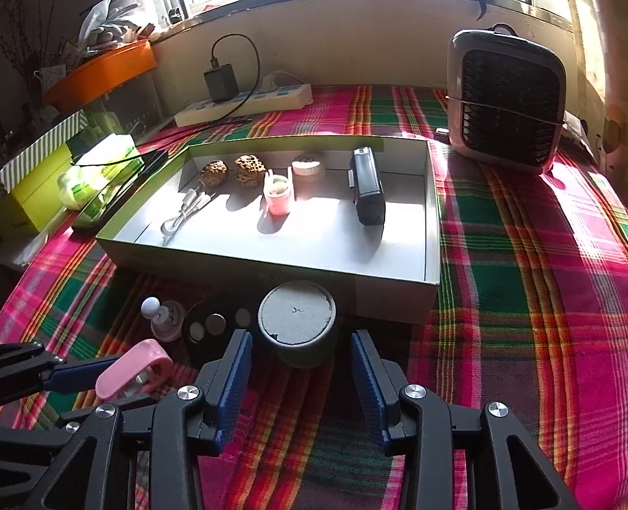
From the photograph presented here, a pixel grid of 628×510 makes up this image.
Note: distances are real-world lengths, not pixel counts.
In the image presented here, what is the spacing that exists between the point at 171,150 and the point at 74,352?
12.91 inches

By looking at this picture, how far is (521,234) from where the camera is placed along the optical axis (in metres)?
0.17

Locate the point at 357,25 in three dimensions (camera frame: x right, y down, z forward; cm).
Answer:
(8.5, -41.4, 39.3)

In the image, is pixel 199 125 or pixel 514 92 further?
pixel 199 125

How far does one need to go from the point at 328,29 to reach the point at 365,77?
0.12m

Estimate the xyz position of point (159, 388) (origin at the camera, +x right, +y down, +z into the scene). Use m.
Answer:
(-0.086, 0.075, 0.132)

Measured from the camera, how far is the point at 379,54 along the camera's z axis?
16.78 inches

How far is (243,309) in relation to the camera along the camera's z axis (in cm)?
13.9

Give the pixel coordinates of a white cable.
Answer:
[181, 217]

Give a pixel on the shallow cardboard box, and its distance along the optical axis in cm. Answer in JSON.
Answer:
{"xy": [433, 213], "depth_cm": 15.3}

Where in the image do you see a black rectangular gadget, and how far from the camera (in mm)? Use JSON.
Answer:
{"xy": [368, 192], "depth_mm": 180}

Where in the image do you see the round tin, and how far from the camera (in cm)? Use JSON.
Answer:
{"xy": [298, 328], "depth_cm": 11.7}

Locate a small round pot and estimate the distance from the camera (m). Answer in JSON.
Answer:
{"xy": [307, 164], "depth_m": 0.230}

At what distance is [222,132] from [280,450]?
0.41m

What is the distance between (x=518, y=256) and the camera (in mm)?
160

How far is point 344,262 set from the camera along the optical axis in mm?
177

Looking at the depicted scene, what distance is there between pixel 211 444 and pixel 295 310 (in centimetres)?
7.0

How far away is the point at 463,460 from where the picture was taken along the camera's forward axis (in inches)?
3.55

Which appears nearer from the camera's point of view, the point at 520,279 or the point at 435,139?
the point at 520,279

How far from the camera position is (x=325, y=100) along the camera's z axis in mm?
427

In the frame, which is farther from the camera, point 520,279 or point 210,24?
point 210,24

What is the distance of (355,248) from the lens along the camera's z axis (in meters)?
0.18

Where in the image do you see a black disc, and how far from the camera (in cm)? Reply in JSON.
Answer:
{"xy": [216, 325], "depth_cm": 12.9}
